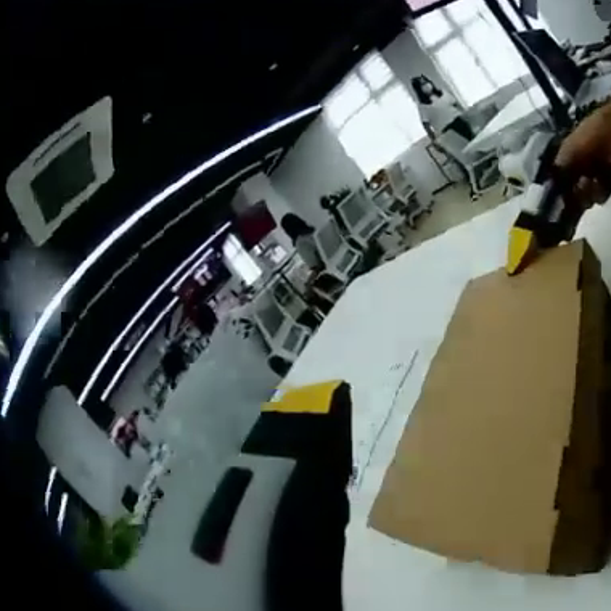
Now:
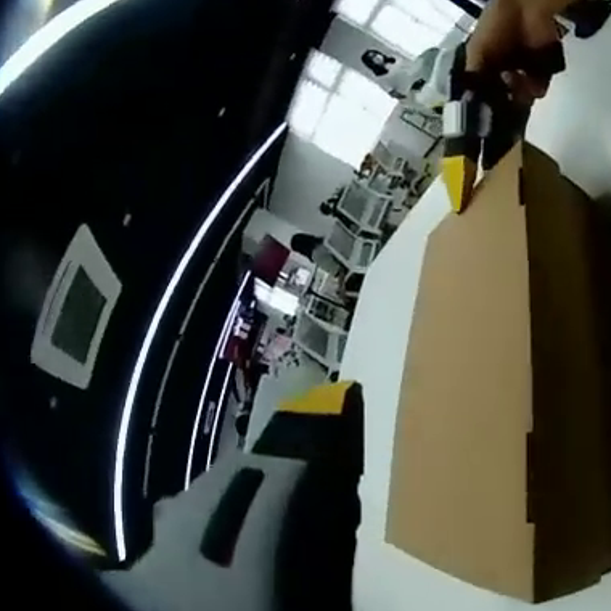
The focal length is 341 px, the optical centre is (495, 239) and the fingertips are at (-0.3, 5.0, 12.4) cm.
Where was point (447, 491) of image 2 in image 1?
[469, 488]
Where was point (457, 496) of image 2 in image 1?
[481, 492]
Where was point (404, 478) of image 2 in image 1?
[410, 477]
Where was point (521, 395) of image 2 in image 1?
[559, 426]
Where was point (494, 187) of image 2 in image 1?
[549, 265]
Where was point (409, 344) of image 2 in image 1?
[429, 372]
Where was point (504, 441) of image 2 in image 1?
[535, 454]
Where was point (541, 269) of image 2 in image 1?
[583, 341]
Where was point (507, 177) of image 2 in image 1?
[565, 262]
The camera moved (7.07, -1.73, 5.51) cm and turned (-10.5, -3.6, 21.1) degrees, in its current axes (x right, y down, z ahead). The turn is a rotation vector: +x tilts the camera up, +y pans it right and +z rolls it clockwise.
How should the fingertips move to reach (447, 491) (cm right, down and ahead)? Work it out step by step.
Same point in image 1: (469, 488)
Lens distortion: too large to triangulate
Depth ≈ 14.4 cm
Right of the camera ≈ -2.6 cm
Down from the camera ≈ 13.5 cm
From the fingertips = (right, down, depth) − fingertips = (-2.6, 13.5, 14.4) − (-0.3, 5.0, 12.4) = (-2.3, 8.5, 2.0) cm
Between the fingers? no
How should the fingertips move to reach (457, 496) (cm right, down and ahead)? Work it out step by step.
Same point in image 1: (481, 492)
Lens distortion: too large to triangulate
Depth ≈ 13.6 cm
Right of the camera ≈ -2.0 cm
Down from the camera ≈ 13.1 cm
From the fingertips = (right, down, depth) − fingertips = (-2.0, 13.1, 13.6) − (-0.3, 5.0, 12.4) = (-1.7, 8.1, 1.2) cm
Between the fingers? no
